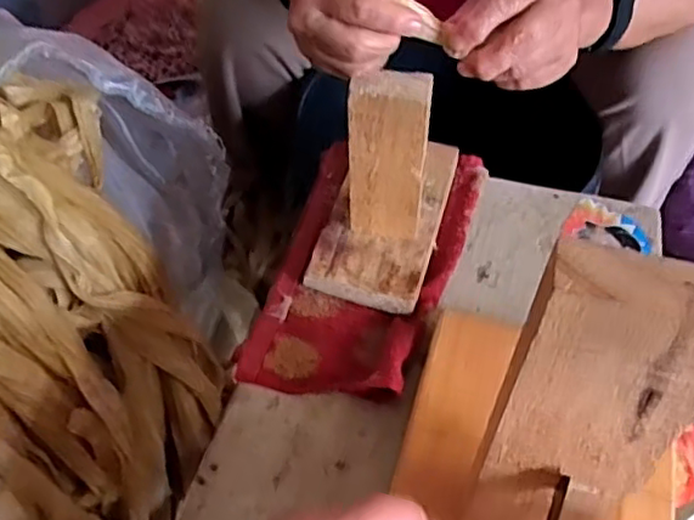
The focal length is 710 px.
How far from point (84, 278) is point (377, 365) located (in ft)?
0.78

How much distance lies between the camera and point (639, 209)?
515mm

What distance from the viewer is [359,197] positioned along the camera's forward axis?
437mm

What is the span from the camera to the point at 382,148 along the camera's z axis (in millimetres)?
400

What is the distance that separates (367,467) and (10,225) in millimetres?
313

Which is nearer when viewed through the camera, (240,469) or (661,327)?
(661,327)

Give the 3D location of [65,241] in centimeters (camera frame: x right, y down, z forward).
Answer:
(-19.9, -1.3, 51.5)

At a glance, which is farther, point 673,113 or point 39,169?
point 673,113

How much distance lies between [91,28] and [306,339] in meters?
0.82

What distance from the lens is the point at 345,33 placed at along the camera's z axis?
17.31 inches

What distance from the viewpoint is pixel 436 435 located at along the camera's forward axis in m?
0.37

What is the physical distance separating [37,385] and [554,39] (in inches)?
16.72

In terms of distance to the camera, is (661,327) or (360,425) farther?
(360,425)

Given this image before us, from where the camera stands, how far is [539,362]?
8.52 inches

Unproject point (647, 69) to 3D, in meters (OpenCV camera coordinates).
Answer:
(0.274, -0.174, 0.628)

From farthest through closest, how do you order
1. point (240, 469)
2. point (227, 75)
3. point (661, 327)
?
point (227, 75), point (240, 469), point (661, 327)

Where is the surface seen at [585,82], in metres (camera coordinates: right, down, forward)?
(0.232, -0.174, 0.675)

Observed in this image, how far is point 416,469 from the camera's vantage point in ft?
1.18

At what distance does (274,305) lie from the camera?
443 mm

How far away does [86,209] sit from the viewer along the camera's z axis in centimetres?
53.3

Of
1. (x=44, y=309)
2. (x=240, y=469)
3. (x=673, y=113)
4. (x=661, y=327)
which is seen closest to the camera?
(x=661, y=327)

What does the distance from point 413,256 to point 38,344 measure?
0.27m

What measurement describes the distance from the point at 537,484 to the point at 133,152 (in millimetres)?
498
